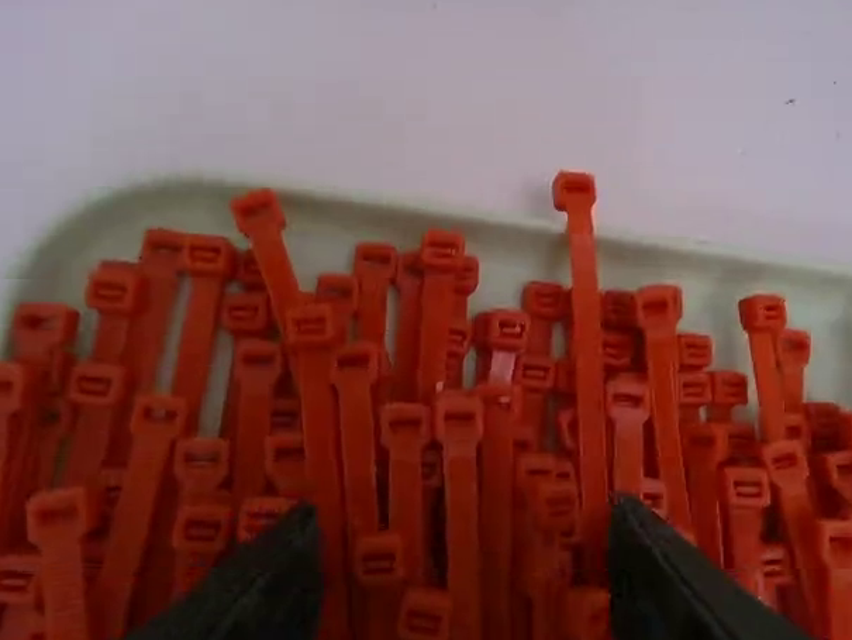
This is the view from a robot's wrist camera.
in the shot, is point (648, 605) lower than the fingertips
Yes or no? Yes.
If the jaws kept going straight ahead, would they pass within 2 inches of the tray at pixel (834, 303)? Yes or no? No.
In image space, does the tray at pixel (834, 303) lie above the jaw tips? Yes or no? Yes.
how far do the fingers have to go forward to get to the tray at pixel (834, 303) 6.1 centimetres more.
